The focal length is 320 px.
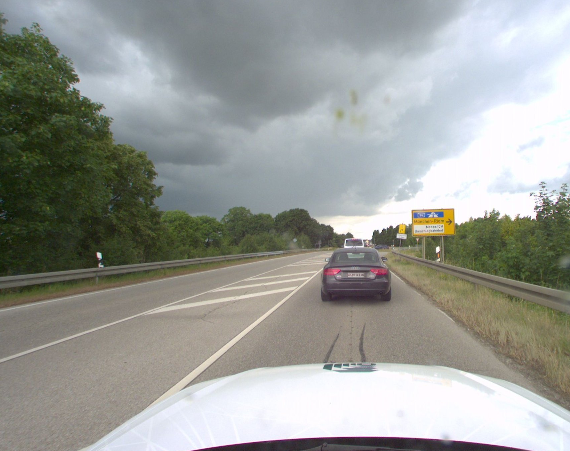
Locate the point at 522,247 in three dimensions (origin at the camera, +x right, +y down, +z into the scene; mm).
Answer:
(7079, 624, 8465)

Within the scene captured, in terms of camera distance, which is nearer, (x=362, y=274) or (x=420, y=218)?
(x=362, y=274)

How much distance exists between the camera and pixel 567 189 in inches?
317

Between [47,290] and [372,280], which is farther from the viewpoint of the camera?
[47,290]

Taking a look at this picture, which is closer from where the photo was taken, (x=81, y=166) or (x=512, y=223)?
(x=81, y=166)

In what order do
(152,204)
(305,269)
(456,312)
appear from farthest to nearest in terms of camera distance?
(152,204)
(305,269)
(456,312)

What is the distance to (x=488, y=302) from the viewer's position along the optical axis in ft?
19.0

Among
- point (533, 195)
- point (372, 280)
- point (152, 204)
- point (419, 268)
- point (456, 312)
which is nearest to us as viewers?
point (456, 312)

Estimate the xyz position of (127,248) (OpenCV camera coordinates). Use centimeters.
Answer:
(-787, 121, 1857)

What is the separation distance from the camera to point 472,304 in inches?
232

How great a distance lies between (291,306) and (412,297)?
10.8ft

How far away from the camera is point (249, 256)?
99.7ft

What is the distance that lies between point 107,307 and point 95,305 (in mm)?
459

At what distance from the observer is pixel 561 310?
13.1 feet

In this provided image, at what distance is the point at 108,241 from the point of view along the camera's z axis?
1740 cm

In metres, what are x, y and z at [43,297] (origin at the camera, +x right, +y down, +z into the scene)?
(-6.67, 2.07, 10.58)

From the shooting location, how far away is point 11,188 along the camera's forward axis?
12.5m

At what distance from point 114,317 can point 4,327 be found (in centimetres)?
173

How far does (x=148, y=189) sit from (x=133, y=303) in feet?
46.6

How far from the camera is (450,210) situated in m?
16.8

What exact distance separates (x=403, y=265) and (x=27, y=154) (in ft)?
52.3

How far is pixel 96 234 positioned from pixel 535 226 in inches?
863

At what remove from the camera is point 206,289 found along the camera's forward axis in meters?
11.6
